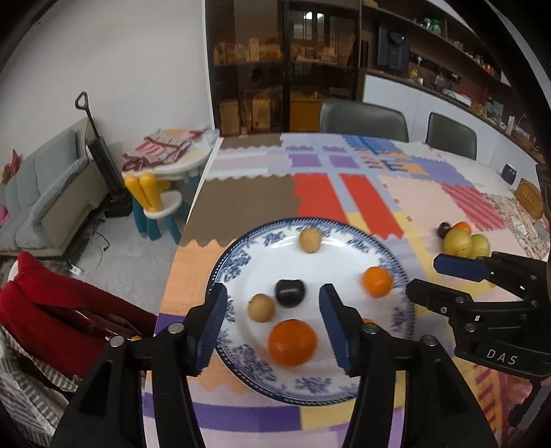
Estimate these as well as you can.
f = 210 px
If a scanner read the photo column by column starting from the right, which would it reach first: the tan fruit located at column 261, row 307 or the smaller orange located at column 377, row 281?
The smaller orange
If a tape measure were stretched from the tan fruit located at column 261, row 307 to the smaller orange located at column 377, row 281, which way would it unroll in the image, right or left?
Right
